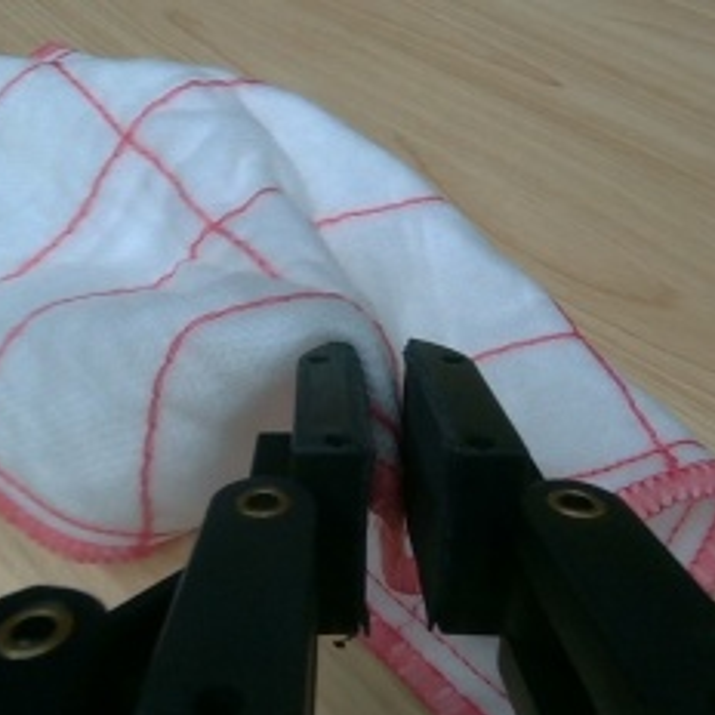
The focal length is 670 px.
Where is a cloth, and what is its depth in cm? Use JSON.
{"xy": [100, 229], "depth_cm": 17.7}
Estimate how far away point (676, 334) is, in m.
0.17
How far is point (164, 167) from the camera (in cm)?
17.4
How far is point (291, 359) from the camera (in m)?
0.12
